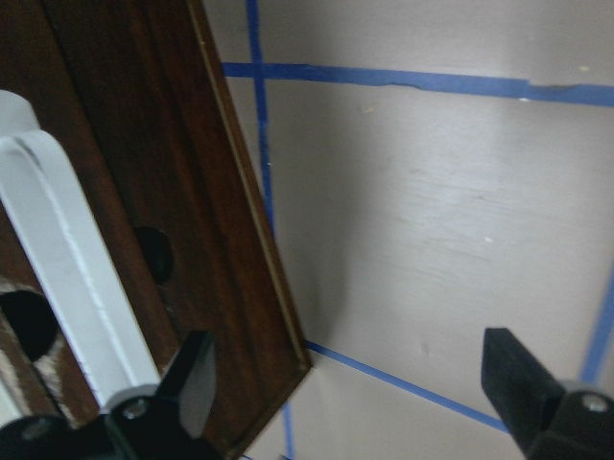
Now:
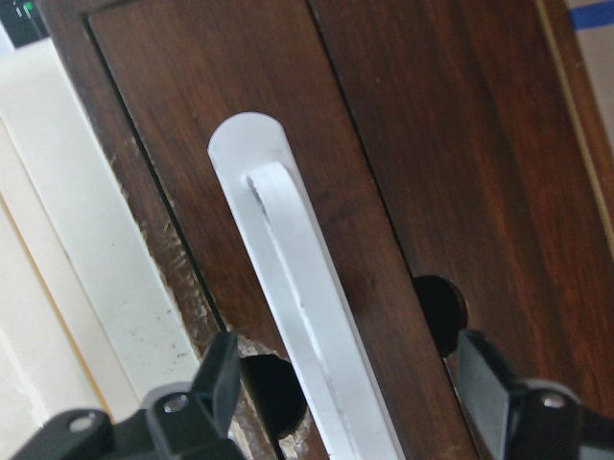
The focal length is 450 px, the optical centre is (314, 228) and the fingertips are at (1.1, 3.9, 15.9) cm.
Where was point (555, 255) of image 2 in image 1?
[223, 215]
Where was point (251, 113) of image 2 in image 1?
[4, 91]
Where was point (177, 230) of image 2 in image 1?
out of view
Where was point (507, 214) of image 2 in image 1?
[193, 187]
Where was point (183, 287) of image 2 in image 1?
out of view
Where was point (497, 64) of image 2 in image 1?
[182, 88]
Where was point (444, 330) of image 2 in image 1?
[158, 265]
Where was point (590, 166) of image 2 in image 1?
[238, 161]
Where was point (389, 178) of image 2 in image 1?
[114, 155]
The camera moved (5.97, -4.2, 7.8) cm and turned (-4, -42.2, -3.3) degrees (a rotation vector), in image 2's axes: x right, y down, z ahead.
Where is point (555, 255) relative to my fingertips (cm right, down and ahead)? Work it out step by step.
Same point in image 1: (223, 215)
Lens distortion: small
Without the rotation = (223, 215) rotated by (4, 42.2, 3.3) degrees = (585, 183)
Shift in y = 183 - 255 = -72 px
Pixels from centre = 183 - 228 = -45 px
Depth = (focal length * move down - pixels from centre * move ahead) / shift = (450 * (-4.2) - (-45) * 7.8) / (-72) = (-1890 - (-351)) / (-72) = -1539 / (-72) = 21.4 cm
Right of the camera = (x - centre x) * depth / focal length = (555 - 314) * 21.4 / 450 = 11.5 cm
Down from the camera = (y - centre y) * depth / focal length = (255 - 228) * 21.4 / 450 = 1.3 cm
Offset = (right, down, depth) - fingertips = (11.5, 1.3, 21.4) - (1.1, 3.9, 15.9) = (10.4, -2.6, 5.5) cm
Between the fingers? no
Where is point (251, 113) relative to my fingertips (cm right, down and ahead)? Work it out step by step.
Same point in image 1: (4, 91)
Lens distortion: small
Without the rotation = (4, 91) rotated by (4, 42.2, 3.3) degrees = (380, 75)
Shift in x = 380 - 251 = 129 px
Pixels from centre = 380 - 314 = 66 px
Depth = (focal length * move right - pixels from centre * move ahead) / shift = (450 * 5.97 - 66 * 7.8) / 129 = (2686.5 - 514.8) / 129 = 2171.7 / 129 = 16.8 cm
Right of the camera = (x - centre x) * depth / focal length = (251 - 314) * 16.8 / 450 = -2.4 cm
Down from the camera = (y - centre y) * depth / focal length = (113 - 228) * 16.8 / 450 = -4.3 cm
Offset = (right, down, depth) - fingertips = (-2.4, -4.3, 16.8) - (1.1, 3.9, 15.9) = (-3.5, -8.2, 0.9) cm
Between the fingers? no
